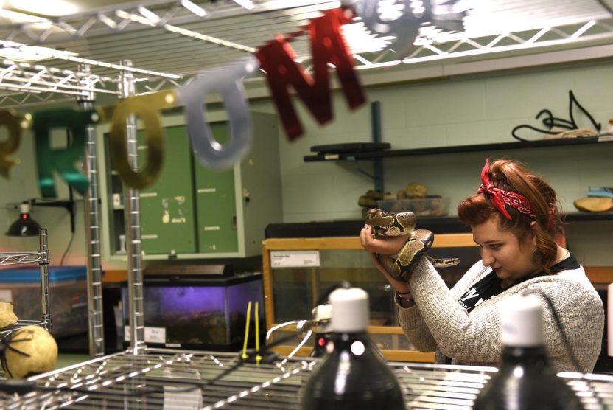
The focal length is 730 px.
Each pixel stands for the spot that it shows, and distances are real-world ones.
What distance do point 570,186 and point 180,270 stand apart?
75.5 inches

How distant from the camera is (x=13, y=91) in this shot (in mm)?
1614

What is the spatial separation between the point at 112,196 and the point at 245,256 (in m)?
0.94

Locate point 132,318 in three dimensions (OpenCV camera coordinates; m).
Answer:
(-0.34, 0.22, 1.43)

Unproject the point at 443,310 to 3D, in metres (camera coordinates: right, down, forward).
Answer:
(0.30, 0.23, 1.56)

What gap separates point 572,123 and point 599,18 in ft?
7.79

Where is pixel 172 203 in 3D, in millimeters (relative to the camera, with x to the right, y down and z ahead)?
(-718, -6, 3879)

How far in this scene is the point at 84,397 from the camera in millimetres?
1008

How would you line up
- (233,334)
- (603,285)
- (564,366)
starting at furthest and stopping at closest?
(233,334), (603,285), (564,366)

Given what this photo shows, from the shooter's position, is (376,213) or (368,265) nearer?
(376,213)

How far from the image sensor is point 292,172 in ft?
13.4

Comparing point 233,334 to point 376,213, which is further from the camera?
point 233,334

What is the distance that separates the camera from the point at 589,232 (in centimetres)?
331

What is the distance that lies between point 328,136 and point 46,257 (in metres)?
2.51

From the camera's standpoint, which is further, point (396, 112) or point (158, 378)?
point (396, 112)

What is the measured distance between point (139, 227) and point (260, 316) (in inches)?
91.1

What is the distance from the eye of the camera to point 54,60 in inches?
58.0

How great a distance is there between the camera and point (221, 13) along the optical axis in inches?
37.5

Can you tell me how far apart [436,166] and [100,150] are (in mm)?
1879

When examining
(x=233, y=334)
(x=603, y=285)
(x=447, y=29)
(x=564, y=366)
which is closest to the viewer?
(x=447, y=29)

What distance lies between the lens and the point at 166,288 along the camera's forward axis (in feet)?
11.9

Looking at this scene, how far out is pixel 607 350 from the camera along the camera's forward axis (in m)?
2.60

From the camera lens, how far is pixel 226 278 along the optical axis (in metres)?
3.52
